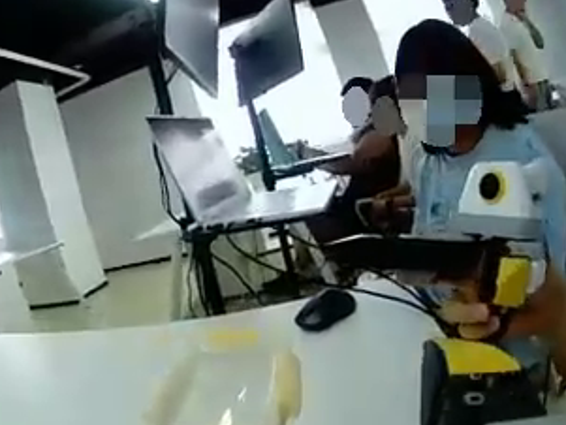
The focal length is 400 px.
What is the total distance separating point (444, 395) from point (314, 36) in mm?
4963

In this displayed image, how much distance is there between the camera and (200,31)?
84.1 cm

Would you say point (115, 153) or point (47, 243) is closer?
point (47, 243)

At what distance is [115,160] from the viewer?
15.087 ft

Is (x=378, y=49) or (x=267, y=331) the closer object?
(x=267, y=331)

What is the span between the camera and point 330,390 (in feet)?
1.279

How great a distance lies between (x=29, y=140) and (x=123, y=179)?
134.6 centimetres

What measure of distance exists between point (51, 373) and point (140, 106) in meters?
4.515

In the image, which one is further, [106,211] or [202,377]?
[106,211]

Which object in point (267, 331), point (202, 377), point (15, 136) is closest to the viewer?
point (202, 377)

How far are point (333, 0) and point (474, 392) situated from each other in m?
5.136

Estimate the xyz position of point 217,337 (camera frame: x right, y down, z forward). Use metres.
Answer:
(-0.095, 0.196, 0.593)

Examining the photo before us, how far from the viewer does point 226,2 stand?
4.031m

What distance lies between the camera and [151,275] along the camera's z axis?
4361 millimetres

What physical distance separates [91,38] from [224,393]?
4265 millimetres

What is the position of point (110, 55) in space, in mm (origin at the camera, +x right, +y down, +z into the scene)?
(-2032, -1888, 4159)

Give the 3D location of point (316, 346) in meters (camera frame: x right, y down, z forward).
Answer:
(0.050, 0.173, 0.495)

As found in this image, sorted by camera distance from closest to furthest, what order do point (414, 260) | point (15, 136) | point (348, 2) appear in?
point (414, 260), point (15, 136), point (348, 2)

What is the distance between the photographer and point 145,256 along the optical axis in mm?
4755

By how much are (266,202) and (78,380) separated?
21.86 inches

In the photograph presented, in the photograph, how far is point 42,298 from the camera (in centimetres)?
367.9

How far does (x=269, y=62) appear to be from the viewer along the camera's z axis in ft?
4.961

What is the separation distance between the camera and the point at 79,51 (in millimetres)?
3727
